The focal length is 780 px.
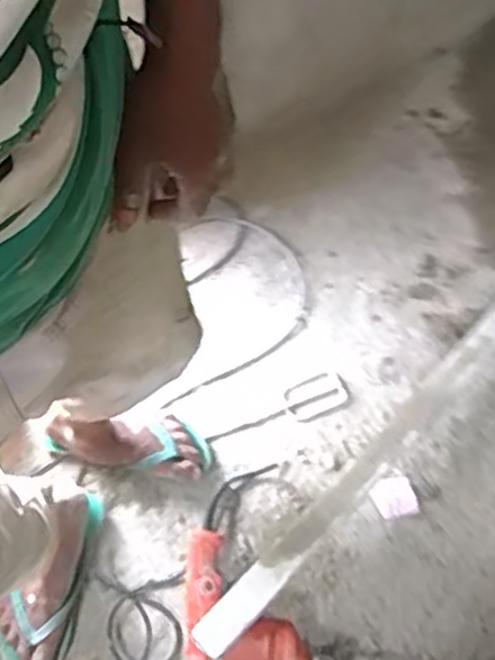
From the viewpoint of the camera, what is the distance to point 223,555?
1.176 m

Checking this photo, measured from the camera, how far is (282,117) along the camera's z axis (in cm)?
144.9

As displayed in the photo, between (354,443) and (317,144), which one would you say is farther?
(317,144)

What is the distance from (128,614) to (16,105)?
0.993 m

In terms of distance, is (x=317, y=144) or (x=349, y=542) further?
(x=317, y=144)

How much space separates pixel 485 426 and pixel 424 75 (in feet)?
2.341

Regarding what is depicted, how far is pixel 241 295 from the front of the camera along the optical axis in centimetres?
135.0

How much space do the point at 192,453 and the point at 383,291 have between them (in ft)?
1.430

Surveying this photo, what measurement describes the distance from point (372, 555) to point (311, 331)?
367 mm

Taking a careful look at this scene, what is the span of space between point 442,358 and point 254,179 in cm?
46.0

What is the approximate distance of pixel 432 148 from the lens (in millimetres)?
1507

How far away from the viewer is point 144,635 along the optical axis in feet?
3.678

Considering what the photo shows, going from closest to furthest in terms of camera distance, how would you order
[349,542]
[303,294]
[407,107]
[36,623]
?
[36,623] < [349,542] < [303,294] < [407,107]

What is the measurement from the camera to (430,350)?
1.317m

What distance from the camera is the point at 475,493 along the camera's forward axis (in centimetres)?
123.0

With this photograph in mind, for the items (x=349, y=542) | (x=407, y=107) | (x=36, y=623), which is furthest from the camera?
(x=407, y=107)

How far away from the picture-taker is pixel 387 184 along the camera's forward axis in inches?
57.50

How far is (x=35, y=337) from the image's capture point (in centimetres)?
51.0

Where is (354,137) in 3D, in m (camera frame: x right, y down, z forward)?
(0.206, -0.369, 1.494)

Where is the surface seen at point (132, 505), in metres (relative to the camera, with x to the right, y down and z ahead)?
(-0.176, 0.265, 1.204)

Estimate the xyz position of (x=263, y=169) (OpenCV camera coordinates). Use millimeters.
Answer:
(31, -299, 1442)

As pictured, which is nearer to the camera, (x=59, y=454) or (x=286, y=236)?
(x=59, y=454)

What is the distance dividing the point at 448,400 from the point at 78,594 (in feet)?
2.068
